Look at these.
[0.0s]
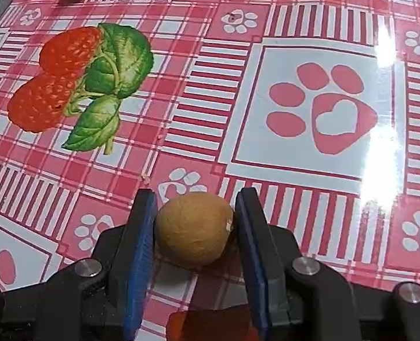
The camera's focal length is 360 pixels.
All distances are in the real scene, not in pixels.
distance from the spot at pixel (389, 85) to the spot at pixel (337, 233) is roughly 7 centimetres
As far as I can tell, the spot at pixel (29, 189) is 16 centimetres from the camera.
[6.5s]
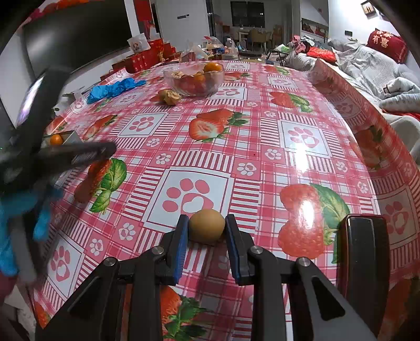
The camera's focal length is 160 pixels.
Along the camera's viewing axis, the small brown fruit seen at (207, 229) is 10 centimetres out.
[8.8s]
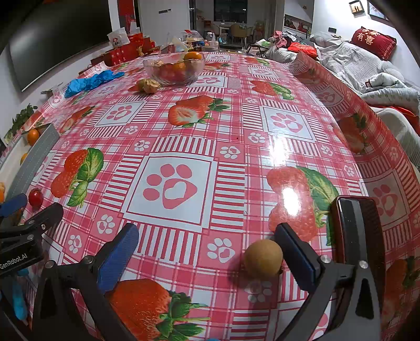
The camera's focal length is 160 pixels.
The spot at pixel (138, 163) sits 15 centimetres from the camera.
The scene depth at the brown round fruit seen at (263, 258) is 8 centimetres.
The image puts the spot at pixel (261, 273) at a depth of 8 centimetres.
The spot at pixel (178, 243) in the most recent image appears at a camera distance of 11 centimetres.
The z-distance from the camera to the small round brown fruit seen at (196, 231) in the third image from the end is 11 centimetres.
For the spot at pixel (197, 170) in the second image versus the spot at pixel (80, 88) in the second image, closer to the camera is the spot at pixel (197, 170) in the second image.
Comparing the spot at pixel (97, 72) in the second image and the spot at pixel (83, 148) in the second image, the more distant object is the spot at pixel (97, 72) in the second image.
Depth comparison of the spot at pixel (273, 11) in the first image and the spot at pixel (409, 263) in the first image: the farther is the spot at pixel (273, 11) in the first image.
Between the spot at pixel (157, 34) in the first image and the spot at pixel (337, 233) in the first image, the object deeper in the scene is the spot at pixel (157, 34) in the first image.
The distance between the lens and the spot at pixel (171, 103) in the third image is 22 centimetres.
